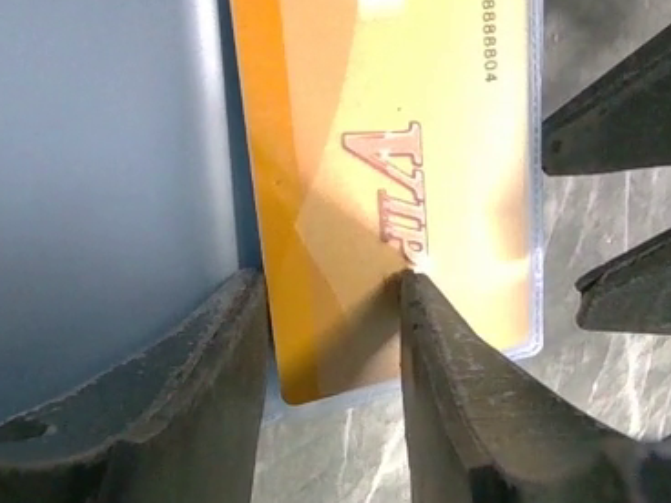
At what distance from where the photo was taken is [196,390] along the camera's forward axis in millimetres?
90

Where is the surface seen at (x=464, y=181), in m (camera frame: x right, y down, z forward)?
(0.025, -0.014, 0.153)

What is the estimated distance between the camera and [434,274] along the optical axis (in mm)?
157

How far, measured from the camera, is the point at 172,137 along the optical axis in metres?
0.130

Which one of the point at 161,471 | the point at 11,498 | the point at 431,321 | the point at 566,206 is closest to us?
the point at 11,498

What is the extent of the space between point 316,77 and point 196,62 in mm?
20

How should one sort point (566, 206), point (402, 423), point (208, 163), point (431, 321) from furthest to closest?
point (566, 206), point (402, 423), point (208, 163), point (431, 321)

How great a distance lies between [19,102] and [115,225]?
24mm

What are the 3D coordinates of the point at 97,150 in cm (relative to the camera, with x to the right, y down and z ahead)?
(-3.7, -1.6, 12.3)

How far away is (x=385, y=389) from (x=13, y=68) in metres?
0.091

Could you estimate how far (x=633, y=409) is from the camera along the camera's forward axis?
28.0 centimetres

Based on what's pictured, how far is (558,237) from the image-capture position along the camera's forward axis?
22.6 centimetres

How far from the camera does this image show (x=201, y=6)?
0.127 metres

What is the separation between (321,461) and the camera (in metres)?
0.181

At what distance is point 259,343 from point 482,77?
0.065m

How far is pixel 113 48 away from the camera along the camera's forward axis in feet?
0.395

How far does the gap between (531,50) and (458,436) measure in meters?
0.100

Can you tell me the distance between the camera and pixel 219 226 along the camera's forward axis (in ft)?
0.456

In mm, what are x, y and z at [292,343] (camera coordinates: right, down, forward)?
(-8, 17, 148)

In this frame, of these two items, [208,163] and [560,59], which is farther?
[560,59]

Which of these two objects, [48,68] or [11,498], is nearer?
[11,498]

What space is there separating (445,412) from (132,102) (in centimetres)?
7.2

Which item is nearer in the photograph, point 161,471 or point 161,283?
point 161,471
